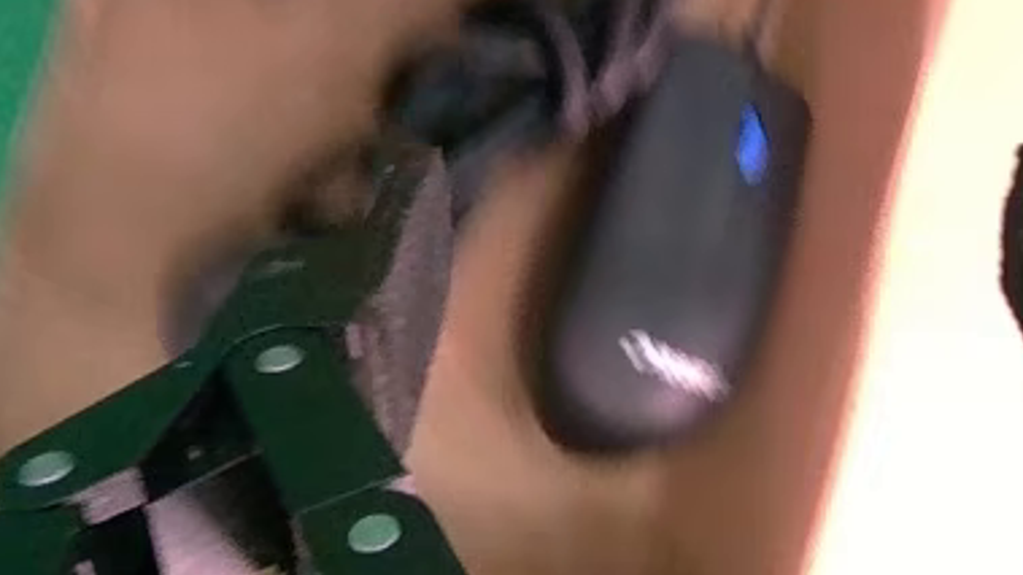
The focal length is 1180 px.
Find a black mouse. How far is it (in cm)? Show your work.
Position in the image: (673, 238)
Edges: (602, 454), (752, 52)
Size in pixels = sqrt((752 - 602)**2 + (454 - 52)**2) = 429 px
Physical size ~ 10.9 cm
Depth = focal length * physical size / size in pixels = 1180 * 10.9 / 429 = 30.0 cm
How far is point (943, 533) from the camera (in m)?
0.323
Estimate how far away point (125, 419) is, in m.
0.103
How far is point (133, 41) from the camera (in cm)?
23.0
